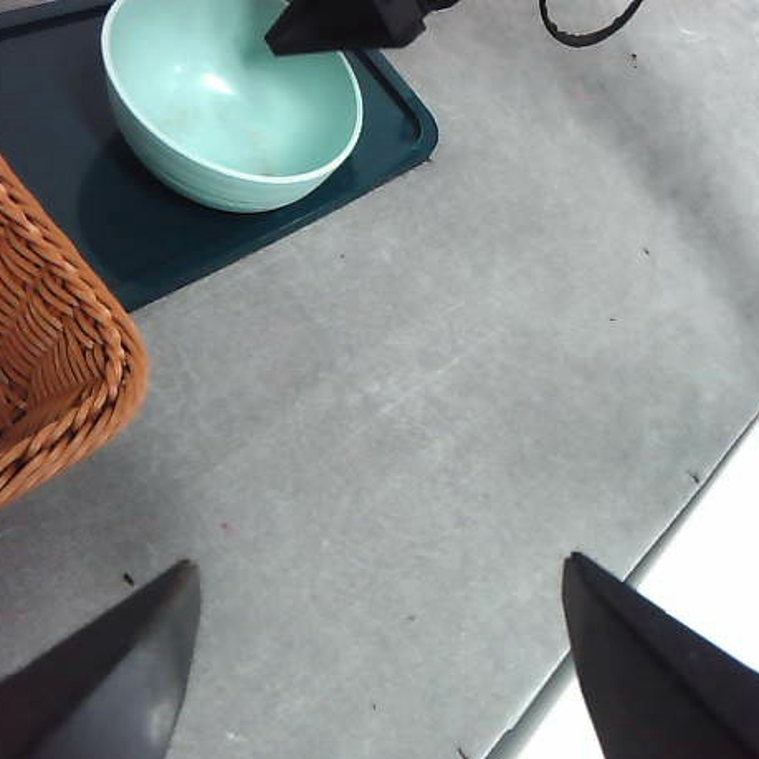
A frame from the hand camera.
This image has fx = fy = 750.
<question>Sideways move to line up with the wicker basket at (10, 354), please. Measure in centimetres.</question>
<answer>14.6 left</answer>
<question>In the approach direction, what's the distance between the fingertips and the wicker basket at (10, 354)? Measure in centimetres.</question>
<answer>17.6</answer>
